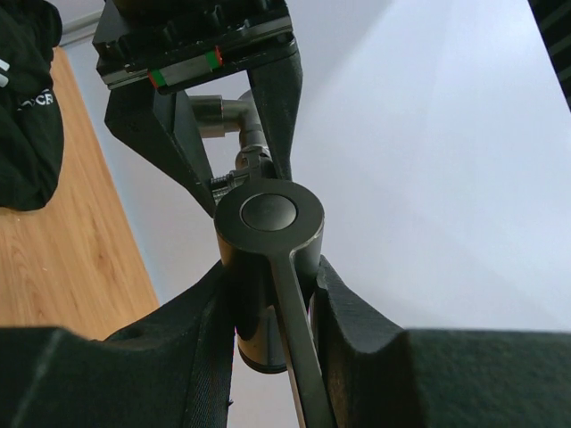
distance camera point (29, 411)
Approx. 1.3 inches.
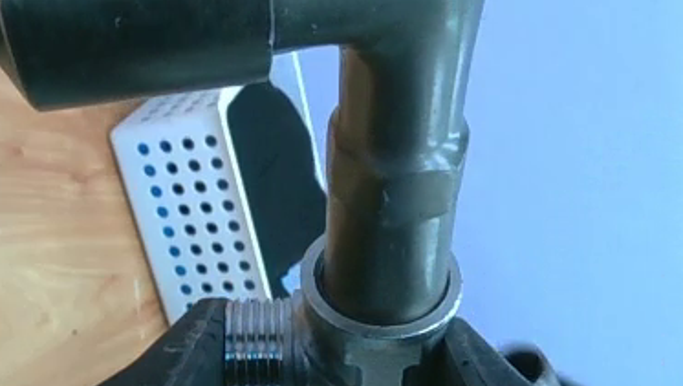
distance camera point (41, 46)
Approx. 3.2 inches.
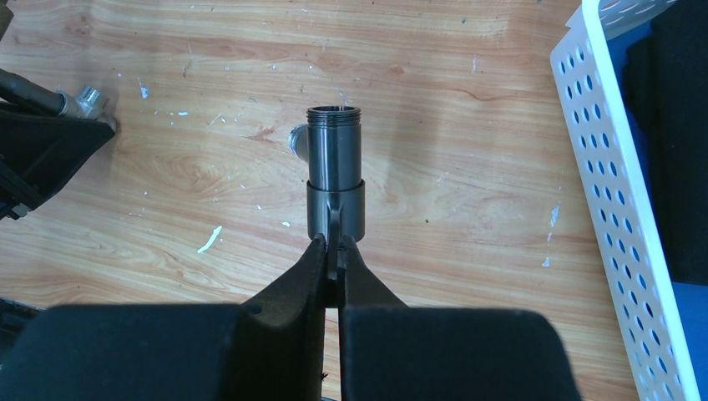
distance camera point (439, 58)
Approx. 9.5 inches.
